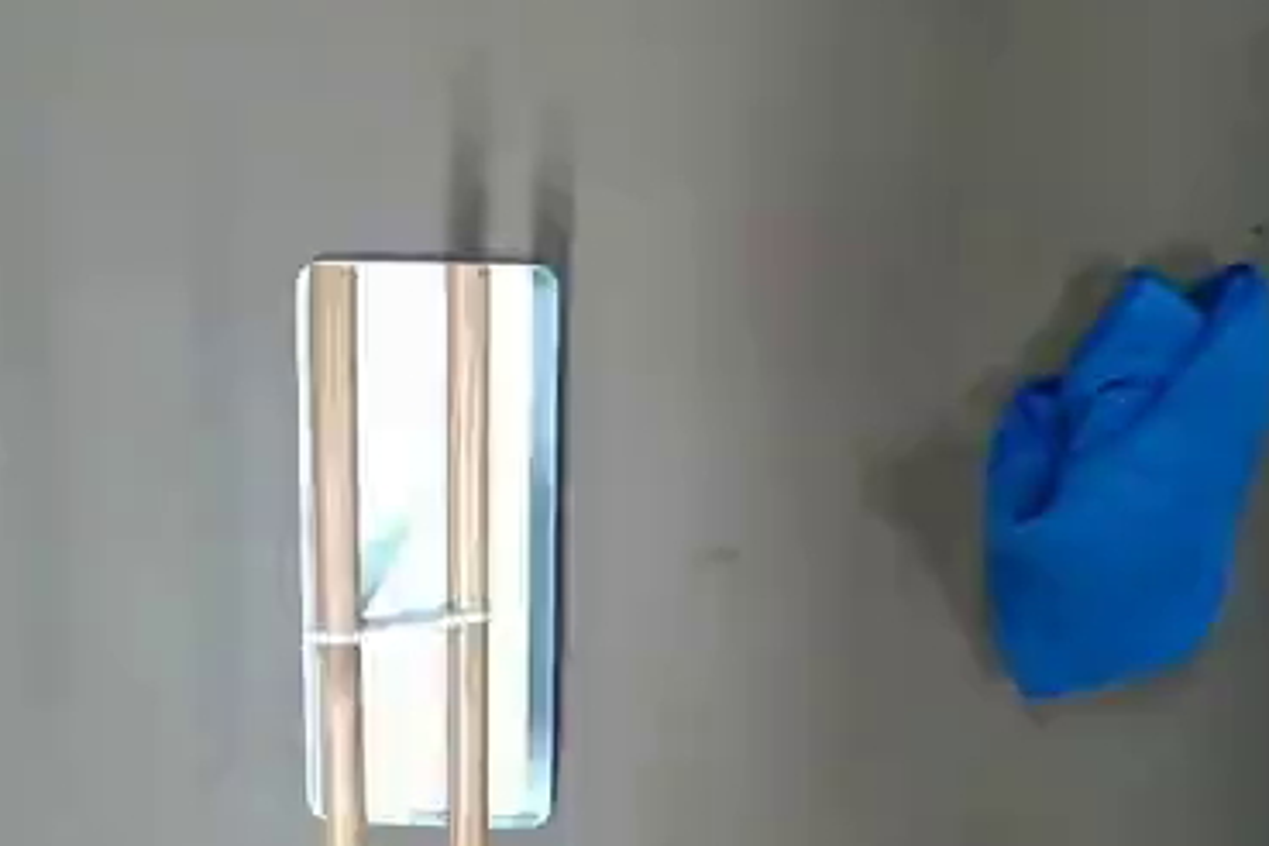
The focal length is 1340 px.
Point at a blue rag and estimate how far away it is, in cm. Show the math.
Pixel: (1119, 465)
Edges: (1058, 698), (1173, 287)
Apparent size = sqrt((1173 - 1058)**2 + (698 - 287)**2) = 427 px
Real size ~ 17.4 cm
Depth = focal length * real size / apparent size = 1340 * 17.4 / 427 = 54.6 cm
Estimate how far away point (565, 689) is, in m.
0.578
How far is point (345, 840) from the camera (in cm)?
53.4
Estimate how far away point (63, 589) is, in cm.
57.4
